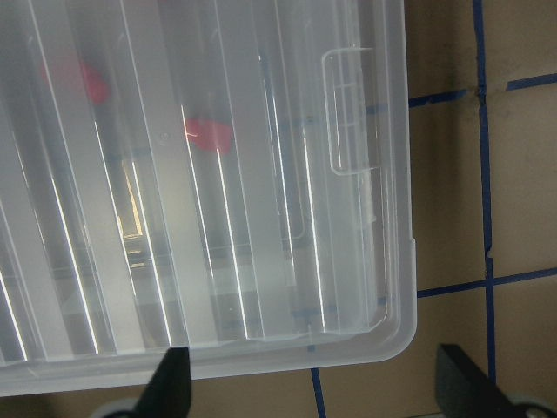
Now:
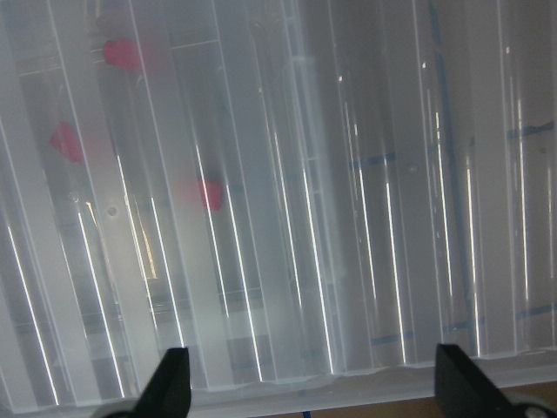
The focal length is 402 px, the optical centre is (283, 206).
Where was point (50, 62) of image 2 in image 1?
out of view
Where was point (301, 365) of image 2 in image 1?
[289, 325]
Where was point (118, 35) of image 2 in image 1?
out of view
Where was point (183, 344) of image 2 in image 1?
[163, 301]
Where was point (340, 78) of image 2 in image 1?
out of view
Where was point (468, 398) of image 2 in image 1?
on the gripper
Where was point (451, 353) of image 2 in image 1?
on the gripper
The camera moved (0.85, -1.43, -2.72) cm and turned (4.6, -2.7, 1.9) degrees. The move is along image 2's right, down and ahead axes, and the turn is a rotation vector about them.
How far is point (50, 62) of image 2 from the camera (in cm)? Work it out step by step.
In image 1: out of view, so can't triangulate
Depth by eye ≈ 32.3 cm
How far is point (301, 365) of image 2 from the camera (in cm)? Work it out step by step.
In image 1: (289, 325)
Lens distortion: small
Without the rotation = (289, 325) rotated by (-4.6, 2.7, -1.9) degrees = (313, 361)
Shift in x = 313 - 301 = 12 px
Pixels from centre = 313 - 283 = 30 px
Depth = (focal length * move right - pixels from centre * move ahead) / shift = (402 * 0.85 - 30 * (-2.72)) / 12 = (341.7 - (-81.6)) / 12 = 423.3 / 12 = 35.3 cm
